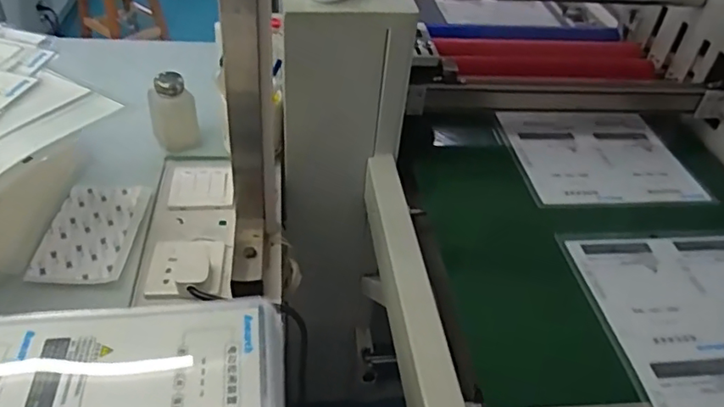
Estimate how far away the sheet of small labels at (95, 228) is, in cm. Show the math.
Edge pixels: (24, 280), (151, 189)
True size ~ 19.4 cm
Size in pixels = sqrt((151 - 24)**2 + (280 - 189)**2) = 156 px
Focal length ~ 560 px
Distance from the camera = focal length * true size / size in pixels = 560 * 19.4 / 156 = 69.6 cm
